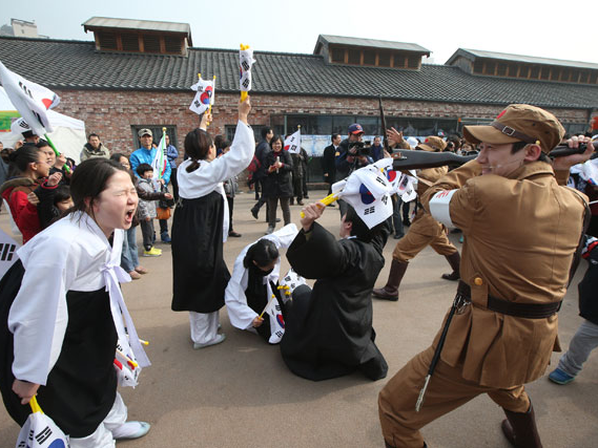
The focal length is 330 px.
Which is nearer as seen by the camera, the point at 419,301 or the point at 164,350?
the point at 164,350

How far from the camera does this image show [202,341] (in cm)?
312

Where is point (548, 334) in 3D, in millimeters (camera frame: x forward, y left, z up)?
(1466, -1116, -494)

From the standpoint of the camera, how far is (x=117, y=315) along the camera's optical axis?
1714mm

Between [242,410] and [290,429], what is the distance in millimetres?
393

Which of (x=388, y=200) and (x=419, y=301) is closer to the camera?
(x=388, y=200)

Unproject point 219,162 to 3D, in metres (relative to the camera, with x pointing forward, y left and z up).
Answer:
(2.64, 0.63, 0.49)

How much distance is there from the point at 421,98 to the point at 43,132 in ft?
46.1

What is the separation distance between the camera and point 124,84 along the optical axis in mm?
12027

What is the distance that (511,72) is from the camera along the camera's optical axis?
18.9m

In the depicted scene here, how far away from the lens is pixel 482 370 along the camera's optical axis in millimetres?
1462

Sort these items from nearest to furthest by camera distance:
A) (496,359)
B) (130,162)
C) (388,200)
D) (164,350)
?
(496,359)
(388,200)
(164,350)
(130,162)

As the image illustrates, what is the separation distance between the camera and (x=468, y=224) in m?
1.44

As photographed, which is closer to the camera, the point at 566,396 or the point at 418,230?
the point at 566,396

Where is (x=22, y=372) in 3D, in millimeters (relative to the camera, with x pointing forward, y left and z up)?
(1389, 1132, -612)

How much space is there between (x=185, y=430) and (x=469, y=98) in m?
16.8

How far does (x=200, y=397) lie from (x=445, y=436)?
1.74m

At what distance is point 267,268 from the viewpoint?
305cm

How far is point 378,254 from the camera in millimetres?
2453

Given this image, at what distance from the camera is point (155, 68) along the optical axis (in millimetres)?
13683

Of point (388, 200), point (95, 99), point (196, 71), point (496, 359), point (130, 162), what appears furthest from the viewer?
point (196, 71)

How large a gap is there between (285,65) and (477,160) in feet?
53.1

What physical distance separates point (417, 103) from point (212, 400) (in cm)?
1441
